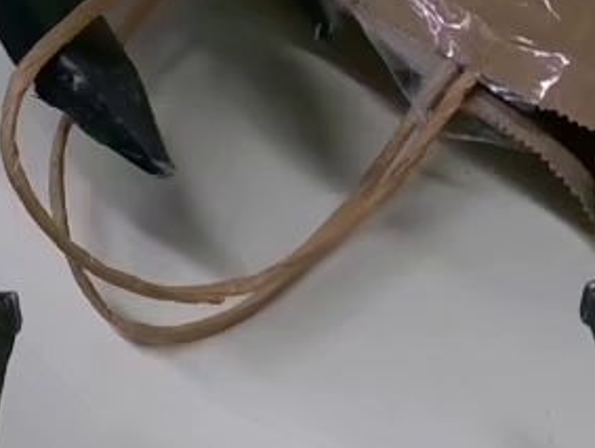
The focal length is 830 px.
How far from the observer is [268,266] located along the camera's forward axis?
0.18 metres

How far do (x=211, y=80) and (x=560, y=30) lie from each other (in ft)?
0.28

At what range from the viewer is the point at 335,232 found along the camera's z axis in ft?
0.58

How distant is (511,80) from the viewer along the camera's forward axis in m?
0.17

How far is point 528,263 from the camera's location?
0.566ft

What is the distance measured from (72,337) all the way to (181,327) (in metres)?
0.03

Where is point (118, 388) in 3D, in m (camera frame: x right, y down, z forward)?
(-0.037, 0.034, 0.171)

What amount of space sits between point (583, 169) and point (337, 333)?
0.06 m

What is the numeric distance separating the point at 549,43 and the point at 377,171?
1.65 inches

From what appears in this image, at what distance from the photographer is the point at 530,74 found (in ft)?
0.55

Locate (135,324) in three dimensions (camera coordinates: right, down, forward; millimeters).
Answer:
(-35, 22, 178)

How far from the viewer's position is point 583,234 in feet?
0.58

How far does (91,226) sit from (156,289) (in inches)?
1.13

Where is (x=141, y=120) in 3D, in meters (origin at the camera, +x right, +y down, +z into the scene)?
(-0.031, -0.020, 0.162)

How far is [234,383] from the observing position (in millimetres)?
168

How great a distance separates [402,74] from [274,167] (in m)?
0.04

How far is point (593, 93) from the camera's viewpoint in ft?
0.54

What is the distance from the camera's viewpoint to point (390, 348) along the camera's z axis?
6.59 inches
